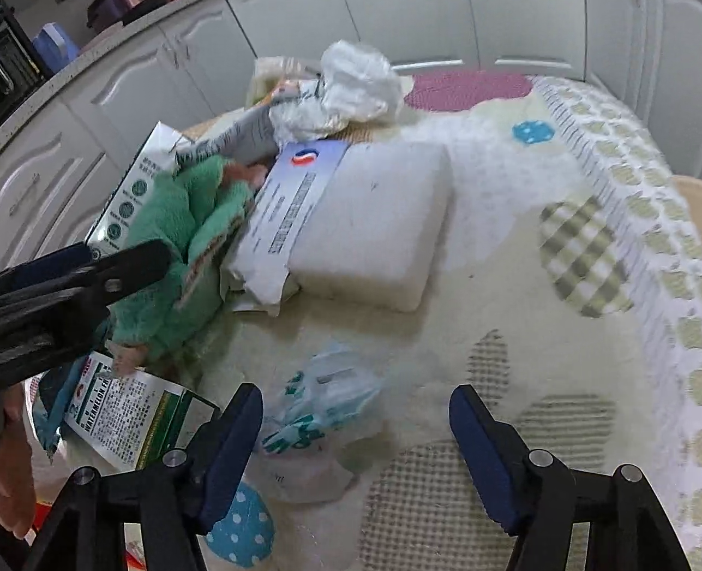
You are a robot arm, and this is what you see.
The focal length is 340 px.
Does point x=497, y=310 fall at a range of less than 20 cm from the camera?
Yep.
I want to know how far the white foam block is from the camera. (in centimetres) Tell me briefly.
13.9 cm from the camera.
